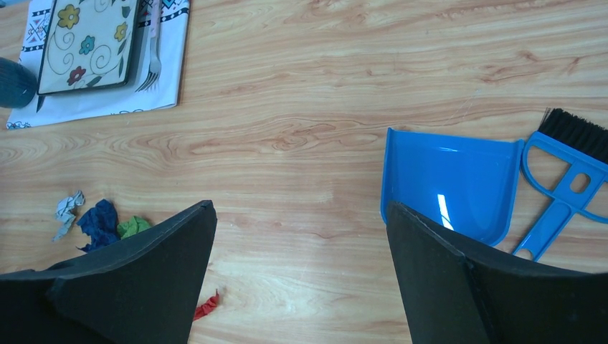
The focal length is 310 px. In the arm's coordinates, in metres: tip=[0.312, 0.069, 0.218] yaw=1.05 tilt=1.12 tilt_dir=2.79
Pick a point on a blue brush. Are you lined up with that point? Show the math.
Blue brush: at (566, 186)
Where the gripper would land if lowered vertically: (357, 225)
Offset right in the image ≈ 0.194 m
Offset up in the image ≈ 0.030 m
Image right, in the arm's axes = (cos(yaw), sin(yaw)) = (cos(1.05), sin(1.05)) = (0.498, 0.867)
Image up, in the arm's axes = (-sin(yaw), cos(yaw)) = (-0.867, 0.498)
Move = offset right · image right + offset up · image up = 0.194 · (0.498, 0.867) + 0.030 · (-0.867, 0.498) = (0.071, 0.183) m
Target = tip + move = (0.312, 0.069) + (0.071, 0.183) = (0.383, 0.252) m
Distance to move = √(0.071² + 0.183²) = 0.196 m
Lined up (within 0.02 m)? 0.196 ≥ 0.02, so no
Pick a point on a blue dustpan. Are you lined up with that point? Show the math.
Blue dustpan: at (447, 183)
Where the gripper would land if lowered vertically: (357, 225)
Offset right in the image ≈ 0.095 m
Offset up in the image ≈ 0.041 m
Image right, in the arm's axes = (cos(yaw), sin(yaw)) = (cos(1.05), sin(1.05)) = (0.498, 0.867)
Image up, in the arm's axes = (-sin(yaw), cos(yaw)) = (-0.867, 0.498)
Move = offset right · image right + offset up · image up = 0.095 · (0.498, 0.867) + 0.041 · (-0.867, 0.498) = (0.012, 0.103) m
Target = tip + move = (0.312, 0.069) + (0.012, 0.103) = (0.324, 0.172) m
Distance to move = √(0.012² + 0.103²) = 0.104 m
Lined up (within 0.02 m)? 0.104 ≥ 0.02, so no
